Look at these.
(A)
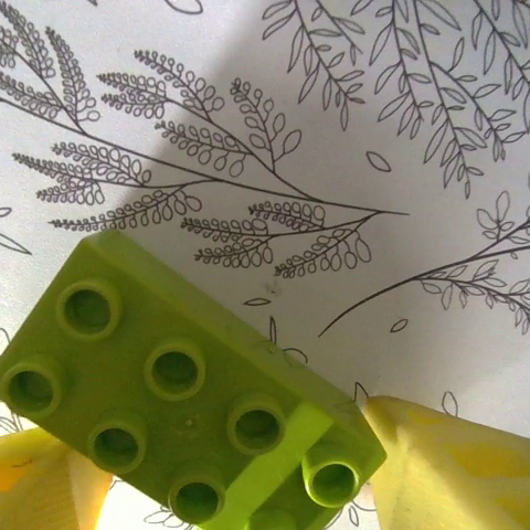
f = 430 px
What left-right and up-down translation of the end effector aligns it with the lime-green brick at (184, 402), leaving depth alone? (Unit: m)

Left: 0.008 meters, then up: 0.023 meters

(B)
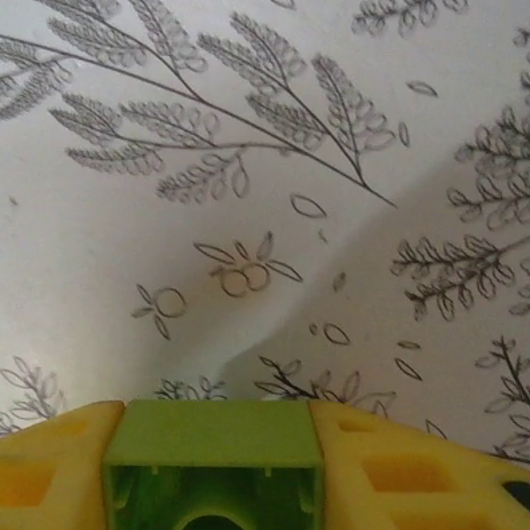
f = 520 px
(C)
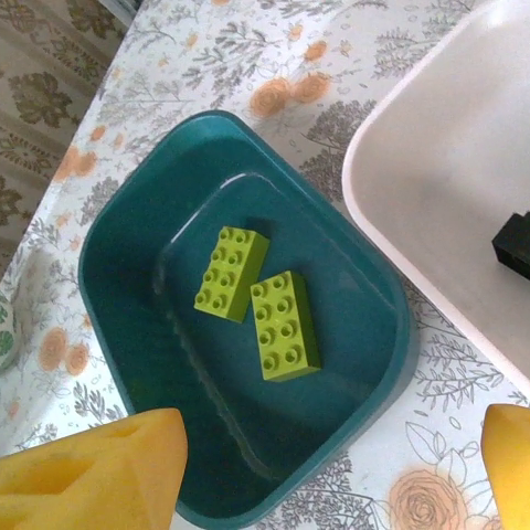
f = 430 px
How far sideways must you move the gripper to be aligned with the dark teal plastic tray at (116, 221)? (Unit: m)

Left: 0.159 meters

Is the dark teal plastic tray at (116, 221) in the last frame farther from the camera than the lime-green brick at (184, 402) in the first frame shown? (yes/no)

Yes

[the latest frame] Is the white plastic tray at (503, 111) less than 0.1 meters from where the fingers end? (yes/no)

No

